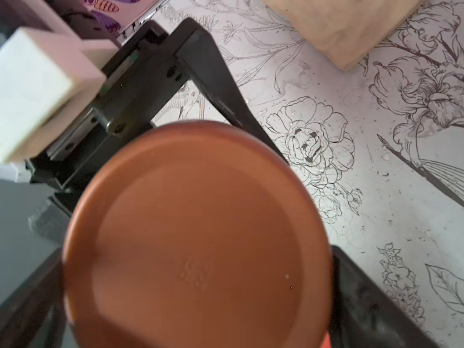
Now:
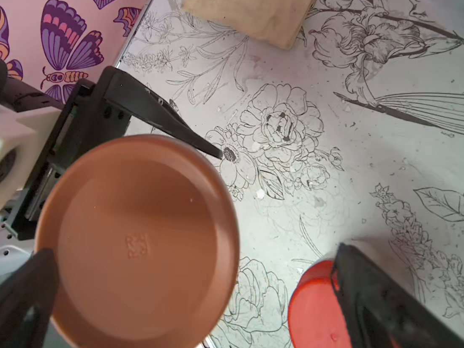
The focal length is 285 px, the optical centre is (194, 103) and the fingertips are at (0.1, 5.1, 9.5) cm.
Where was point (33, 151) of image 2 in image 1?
[89, 96]
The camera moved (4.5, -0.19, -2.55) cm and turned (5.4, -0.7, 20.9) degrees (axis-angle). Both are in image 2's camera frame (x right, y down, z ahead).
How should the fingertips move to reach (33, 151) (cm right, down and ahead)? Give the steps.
Same point in image 1: (89, 96)
Lens distortion: small
Corrected for the turn = (89, 96) rotated by (-5.4, 0.7, -20.9) degrees = (101, 160)
Parallax in x = 101 − 33 = 68 px
Pixels from centre = 101 − 194 = -93 px
Depth = (focal length × move right − pixels from centre × move ahead) / parallax = (285 × 4.5 − (-93) × (-2.55)) / 68 = (1282.5 − 237.15) / 68 = 1045.35 / 68 = 15.4 cm
Right of the camera ≈ -8.7 cm
Down from the camera ≈ 2.4 cm
Offset = (right, down, depth) − fingertips = (-8.7, 2.4, 15.4) − (0.1, 5.1, 9.5) = (-8.8, -2.7, 5.9) cm
Is that point where the fingertips would close? no
